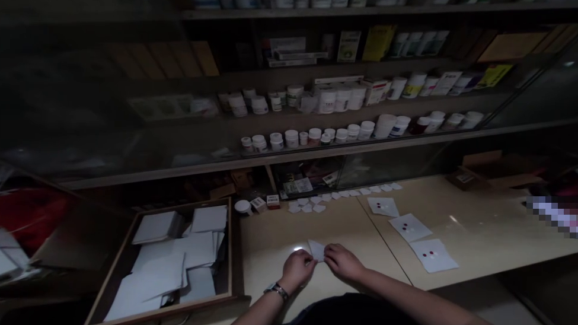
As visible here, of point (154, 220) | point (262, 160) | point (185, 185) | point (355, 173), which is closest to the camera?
point (262, 160)

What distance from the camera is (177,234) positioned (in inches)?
24.52

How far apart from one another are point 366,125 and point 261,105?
29.4 cm

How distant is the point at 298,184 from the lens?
749 millimetres

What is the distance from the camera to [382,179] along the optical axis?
2.537 ft

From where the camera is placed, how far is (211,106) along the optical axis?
0.46m

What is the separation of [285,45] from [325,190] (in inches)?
24.92

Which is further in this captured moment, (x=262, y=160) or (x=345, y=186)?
(x=345, y=186)

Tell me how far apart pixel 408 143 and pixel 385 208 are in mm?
333

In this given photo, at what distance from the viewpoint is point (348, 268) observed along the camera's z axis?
479 mm

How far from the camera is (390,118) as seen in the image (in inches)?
19.95

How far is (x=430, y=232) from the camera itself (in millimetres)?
604

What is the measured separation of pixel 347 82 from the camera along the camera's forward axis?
465mm

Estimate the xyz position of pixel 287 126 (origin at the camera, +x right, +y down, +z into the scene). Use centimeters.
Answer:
(-0.4, -13.0, 50.6)

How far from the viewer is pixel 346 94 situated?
43.6cm

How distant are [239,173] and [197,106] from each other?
0.34m

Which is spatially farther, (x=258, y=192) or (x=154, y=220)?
(x=258, y=192)

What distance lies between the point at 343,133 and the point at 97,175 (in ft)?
2.67

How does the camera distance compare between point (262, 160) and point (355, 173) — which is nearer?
point (262, 160)

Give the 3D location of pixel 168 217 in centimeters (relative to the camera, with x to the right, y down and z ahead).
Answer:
(-37.9, 23.1, 61.5)

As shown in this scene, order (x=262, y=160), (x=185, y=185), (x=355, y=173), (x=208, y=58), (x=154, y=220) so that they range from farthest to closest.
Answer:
(x=355, y=173), (x=185, y=185), (x=154, y=220), (x=262, y=160), (x=208, y=58)

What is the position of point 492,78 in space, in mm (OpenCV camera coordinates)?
(579, -315, 504)

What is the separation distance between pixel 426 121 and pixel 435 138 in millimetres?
91
